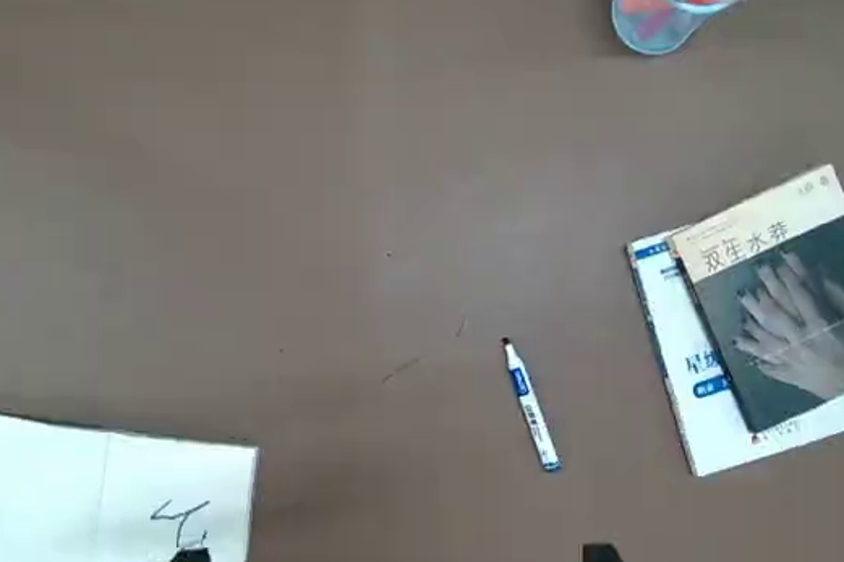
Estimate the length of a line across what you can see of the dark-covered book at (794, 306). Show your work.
Physical size ≈ 20.8 cm
Endpoints: (748, 199), (833, 397)
Size in the image = √((833 − 748)² + (397 − 199)²) = 215 px
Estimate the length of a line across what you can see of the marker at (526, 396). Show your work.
Physical size ≈ 13.6 cm
Endpoints: (505, 337), (553, 469)
Size in the image = √((553 − 505)² + (469 − 337)²) = 140 px
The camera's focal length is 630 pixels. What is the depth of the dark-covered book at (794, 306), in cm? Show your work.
Depth = focal length × physical size ÷ size in the image = 630 × 20.8 ÷ 215 = 60.9 cm
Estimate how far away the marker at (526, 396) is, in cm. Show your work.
Depth = focal length × physical size ÷ size in the image = 630 × 13.6 ÷ 140 = 61.2 cm
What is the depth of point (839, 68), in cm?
61.0
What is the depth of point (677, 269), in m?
0.60
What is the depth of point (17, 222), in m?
0.59
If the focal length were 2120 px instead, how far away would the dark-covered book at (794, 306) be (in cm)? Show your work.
Depth = focal length × physical size ÷ size in the image = 2120 × 20.8 ÷ 215 = 205.1 cm
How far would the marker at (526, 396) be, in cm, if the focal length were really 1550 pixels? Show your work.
Depth = focal length × physical size ÷ size in the image = 1550 × 13.6 ÷ 140 = 150.6 cm
